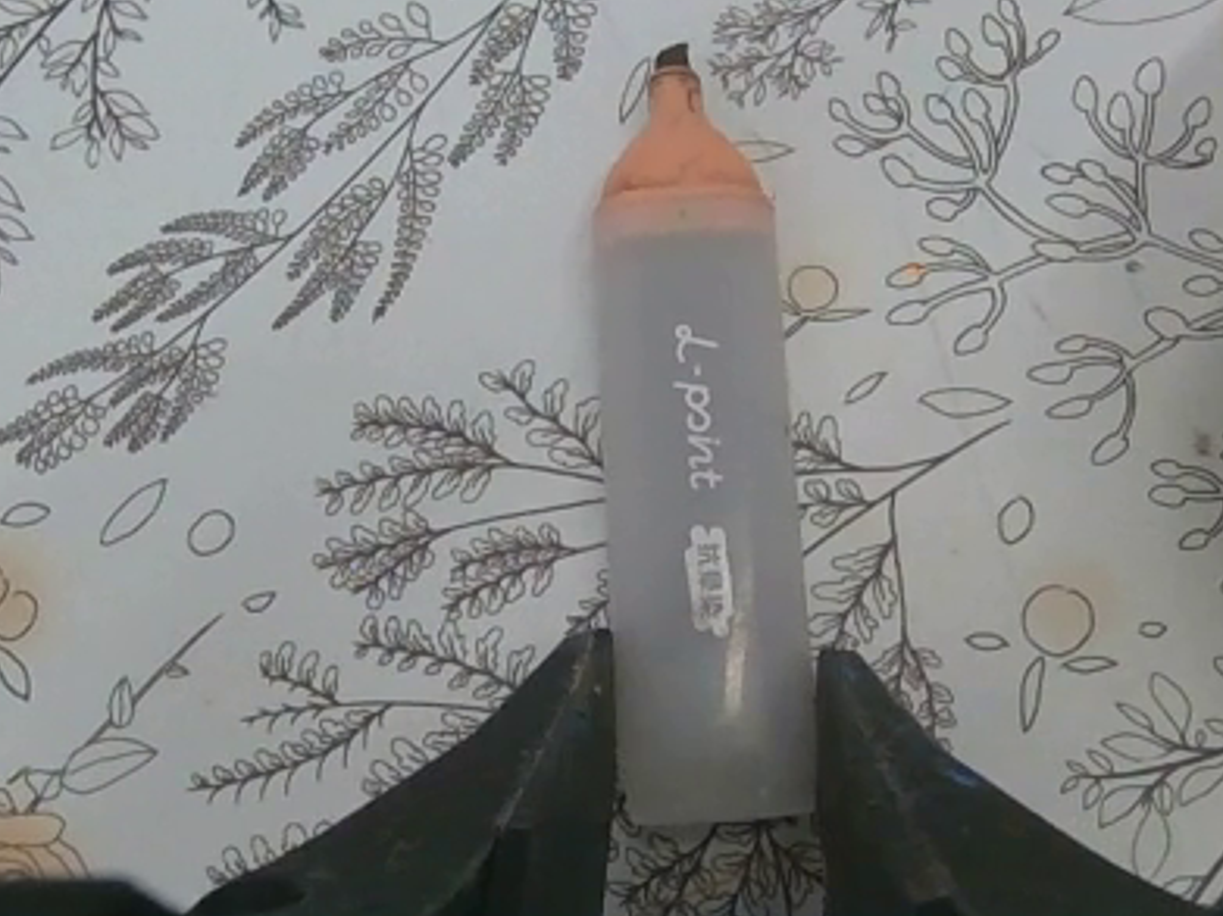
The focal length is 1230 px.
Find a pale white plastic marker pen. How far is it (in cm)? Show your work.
Location: (699, 448)
Edges: (605, 439), (786, 430)
Apparent size = sqrt((786 - 605)^2 + (439 - 430)^2) = 181 px
Actual size ≈ 2.2 cm
Depth = focal length * actual size / apparent size = 1230 * 2.2 / 181 = 15.0 cm
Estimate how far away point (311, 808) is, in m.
0.153
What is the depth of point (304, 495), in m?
0.162
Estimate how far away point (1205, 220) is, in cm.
16.6
